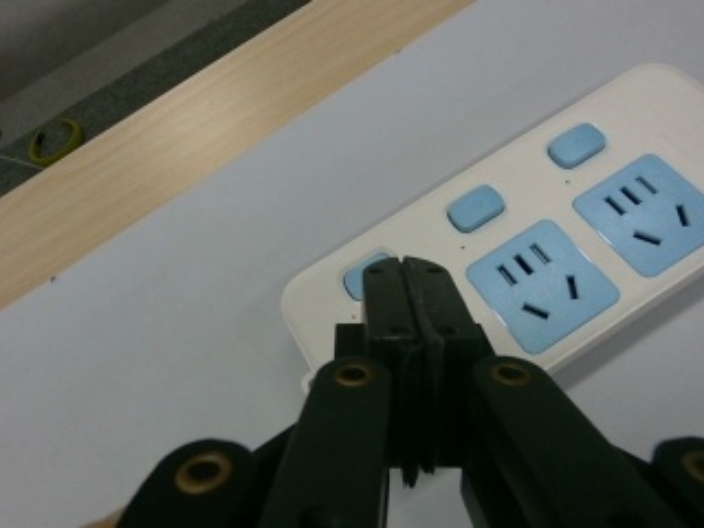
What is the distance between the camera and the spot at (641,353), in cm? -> 15.8 centimeters
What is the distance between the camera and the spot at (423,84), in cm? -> 22.9 centimeters
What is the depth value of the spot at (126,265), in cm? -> 22.0 centimeters
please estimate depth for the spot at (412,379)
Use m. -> 0.080 meters
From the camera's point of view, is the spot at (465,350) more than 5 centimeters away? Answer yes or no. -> yes
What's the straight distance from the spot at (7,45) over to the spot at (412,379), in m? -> 1.998 meters
